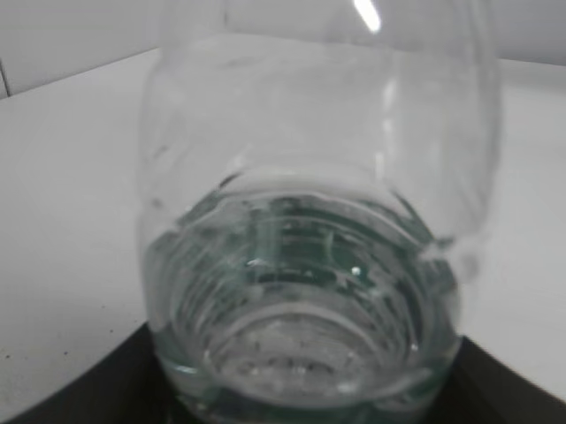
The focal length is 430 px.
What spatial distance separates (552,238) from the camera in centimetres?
23.5

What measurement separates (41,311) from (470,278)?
0.190 meters

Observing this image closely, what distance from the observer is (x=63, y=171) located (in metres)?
0.283

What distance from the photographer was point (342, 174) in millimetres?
301

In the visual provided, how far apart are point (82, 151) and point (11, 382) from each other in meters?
0.192

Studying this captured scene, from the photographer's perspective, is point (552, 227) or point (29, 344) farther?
point (552, 227)

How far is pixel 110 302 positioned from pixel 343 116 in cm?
26.3

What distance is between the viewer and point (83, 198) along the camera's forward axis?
0.256m

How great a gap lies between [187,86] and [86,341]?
30.7 centimetres

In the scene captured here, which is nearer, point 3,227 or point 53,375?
point 53,375

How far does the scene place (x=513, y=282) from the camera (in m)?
0.204

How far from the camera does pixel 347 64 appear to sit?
0.493 metres

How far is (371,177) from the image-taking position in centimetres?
30.0

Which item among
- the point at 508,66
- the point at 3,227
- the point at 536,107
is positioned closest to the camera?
the point at 3,227

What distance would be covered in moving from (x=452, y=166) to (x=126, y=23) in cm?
42.2

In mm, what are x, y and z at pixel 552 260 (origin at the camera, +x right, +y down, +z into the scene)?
(134, 31, 219)

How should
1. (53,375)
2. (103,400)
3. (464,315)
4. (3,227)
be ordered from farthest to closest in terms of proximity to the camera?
(3,227), (464,315), (53,375), (103,400)

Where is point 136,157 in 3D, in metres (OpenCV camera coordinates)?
(-0.103, -0.028, 0.307)

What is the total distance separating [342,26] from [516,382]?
59.0 centimetres

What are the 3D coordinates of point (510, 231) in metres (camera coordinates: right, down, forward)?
(0.124, 0.019, 0.239)

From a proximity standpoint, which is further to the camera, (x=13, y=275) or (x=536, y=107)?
(x=536, y=107)

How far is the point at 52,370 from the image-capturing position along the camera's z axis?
0.156 m

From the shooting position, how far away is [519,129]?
36.7 centimetres
